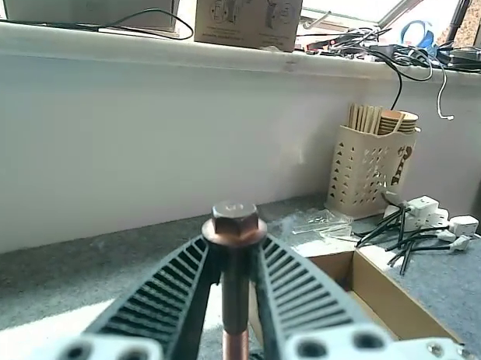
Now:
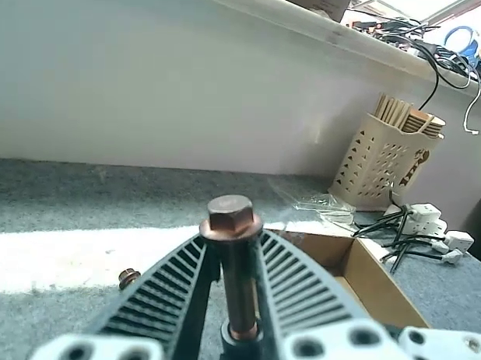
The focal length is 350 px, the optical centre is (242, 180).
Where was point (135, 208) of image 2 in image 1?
[137, 271]
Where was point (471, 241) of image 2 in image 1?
[476, 223]
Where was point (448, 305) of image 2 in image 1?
[465, 295]
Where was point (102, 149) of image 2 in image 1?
[97, 221]
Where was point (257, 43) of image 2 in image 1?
[219, 89]
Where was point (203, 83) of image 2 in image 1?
[178, 137]
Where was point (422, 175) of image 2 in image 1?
[412, 169]
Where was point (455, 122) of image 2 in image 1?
[431, 111]
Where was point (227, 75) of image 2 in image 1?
[199, 124]
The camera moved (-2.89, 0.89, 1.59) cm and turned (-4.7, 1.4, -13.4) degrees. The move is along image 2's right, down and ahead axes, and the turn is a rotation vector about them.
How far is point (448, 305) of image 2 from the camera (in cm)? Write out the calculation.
Same point in image 1: (465, 295)
Lens distortion: small
Corrected for the turn = (465, 295) rotated by (4.7, -1.4, 13.4) degrees = (419, 308)
Shift in x = 419 − 448 = -29 px
Pixels from centre = 419 − 242 = 177 px
Depth = (focal length × move right − pixels from centre × move ahead) ÷ shift = (350 × (-2.89) − 177 × 1.59) ÷ (-29) = (-1011.5 − 281.43) ÷ (-29) = -1292.93 ÷ (-29) = 44.6 cm
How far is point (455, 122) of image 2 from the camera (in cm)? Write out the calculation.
Same point in image 1: (431, 111)
Lens distortion: small
Corrected for the turn = (431, 111) rotated by (4.7, -1.4, 13.4) degrees = (437, 127)
Shift in x = 437 − 455 = -18 px
Pixels from centre = 437 − 242 = 195 px
Depth = (focal length × move right − pixels from centre × move ahead) ÷ shift = (350 × (-2.89) − 195 × 1.59) ÷ (-18) = (-1011.5 − 310.05) ÷ (-18) = -1321.55 ÷ (-18) = 73.4 cm
